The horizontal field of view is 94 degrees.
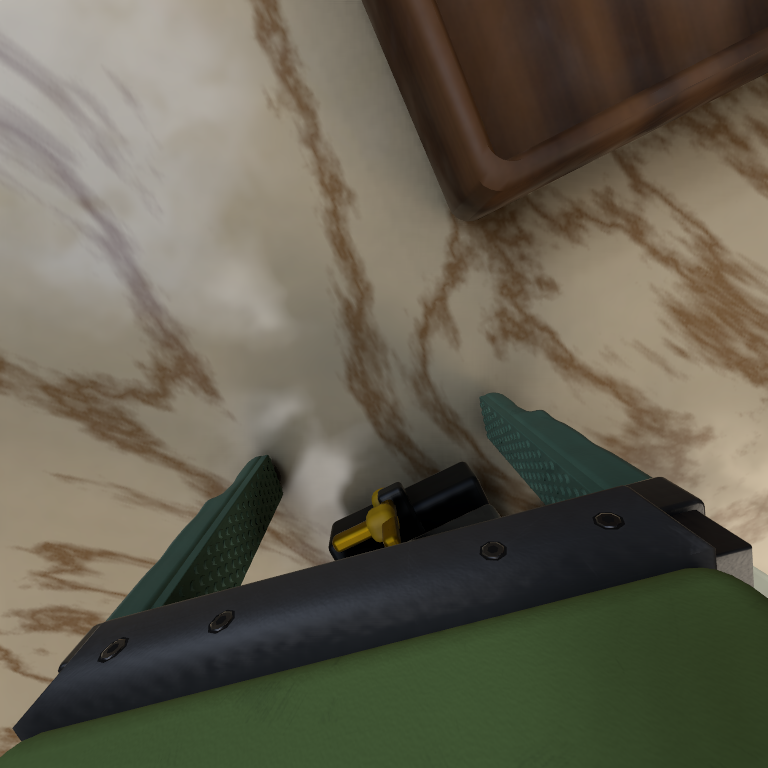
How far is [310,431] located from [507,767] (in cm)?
15.7

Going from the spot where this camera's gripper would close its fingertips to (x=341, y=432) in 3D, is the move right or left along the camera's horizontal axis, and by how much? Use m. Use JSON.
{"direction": "left", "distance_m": 0.019}

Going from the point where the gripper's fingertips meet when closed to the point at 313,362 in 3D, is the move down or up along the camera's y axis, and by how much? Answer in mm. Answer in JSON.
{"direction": "up", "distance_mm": 43}

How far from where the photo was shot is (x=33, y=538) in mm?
185

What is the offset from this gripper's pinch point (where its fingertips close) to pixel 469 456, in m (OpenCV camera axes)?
(0.048, 0.006, 0.006)

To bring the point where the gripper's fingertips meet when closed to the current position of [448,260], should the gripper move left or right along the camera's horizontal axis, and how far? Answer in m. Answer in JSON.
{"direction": "right", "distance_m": 0.034}

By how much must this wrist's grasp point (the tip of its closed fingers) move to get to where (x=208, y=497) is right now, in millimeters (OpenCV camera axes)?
(-90, 27, 3)

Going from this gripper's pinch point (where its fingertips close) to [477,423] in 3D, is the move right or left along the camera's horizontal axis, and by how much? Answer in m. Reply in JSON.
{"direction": "right", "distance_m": 0.052}

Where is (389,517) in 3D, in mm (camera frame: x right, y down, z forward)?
(2, 52, 137)

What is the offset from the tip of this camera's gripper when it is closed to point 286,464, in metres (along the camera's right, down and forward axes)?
(-0.048, 0.010, 0.002)

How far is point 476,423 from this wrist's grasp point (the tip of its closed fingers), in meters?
0.052

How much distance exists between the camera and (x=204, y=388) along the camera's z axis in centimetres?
17.6

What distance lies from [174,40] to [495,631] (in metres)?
0.231

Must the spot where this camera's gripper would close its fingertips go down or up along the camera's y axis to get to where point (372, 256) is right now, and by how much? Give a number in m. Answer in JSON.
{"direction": "up", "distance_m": 0.093}

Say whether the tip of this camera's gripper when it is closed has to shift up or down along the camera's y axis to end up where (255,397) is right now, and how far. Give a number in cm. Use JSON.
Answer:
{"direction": "up", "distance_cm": 2.5}

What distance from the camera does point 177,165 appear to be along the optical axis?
15.8cm

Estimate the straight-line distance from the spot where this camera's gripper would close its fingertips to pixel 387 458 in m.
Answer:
0.009

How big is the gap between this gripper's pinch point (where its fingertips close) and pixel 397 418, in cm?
1.7

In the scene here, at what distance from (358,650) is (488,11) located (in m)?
0.221

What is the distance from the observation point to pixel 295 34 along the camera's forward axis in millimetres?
152
